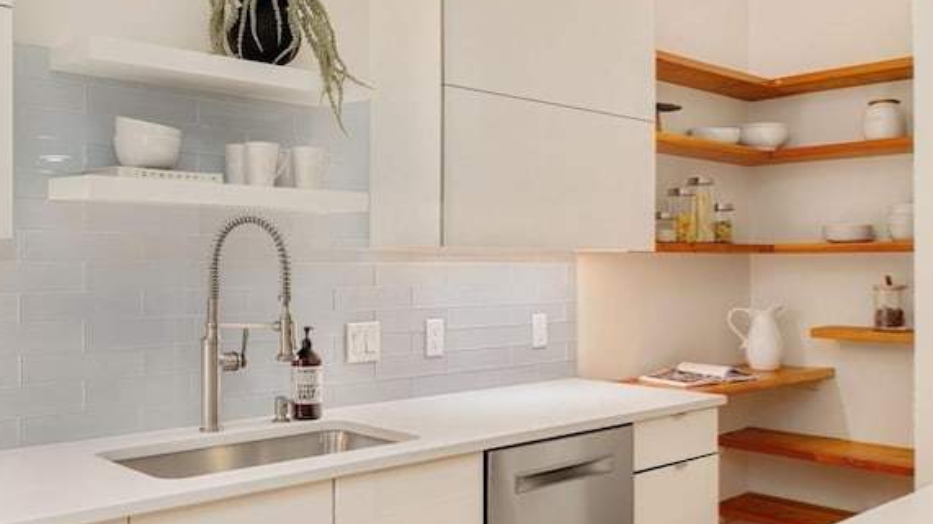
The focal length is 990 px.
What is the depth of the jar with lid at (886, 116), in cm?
376.4
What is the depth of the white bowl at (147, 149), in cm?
222.3
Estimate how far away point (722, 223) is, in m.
3.902
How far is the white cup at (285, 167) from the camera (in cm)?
251.4
